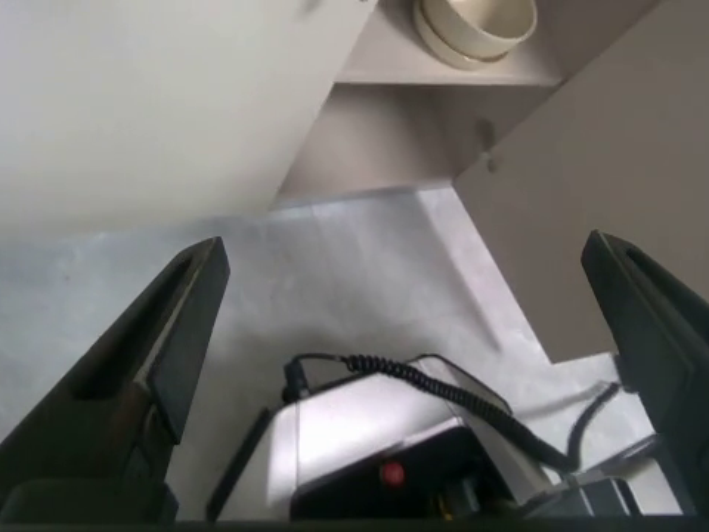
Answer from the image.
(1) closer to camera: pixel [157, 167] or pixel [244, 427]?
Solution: Pixel [157, 167].
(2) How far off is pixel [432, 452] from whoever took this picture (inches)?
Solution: About 23.6 inches.
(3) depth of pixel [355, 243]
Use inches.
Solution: About 36.4 inches.
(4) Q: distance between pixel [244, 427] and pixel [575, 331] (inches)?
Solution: About 22.0 inches.
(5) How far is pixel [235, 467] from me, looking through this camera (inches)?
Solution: About 20.6 inches.
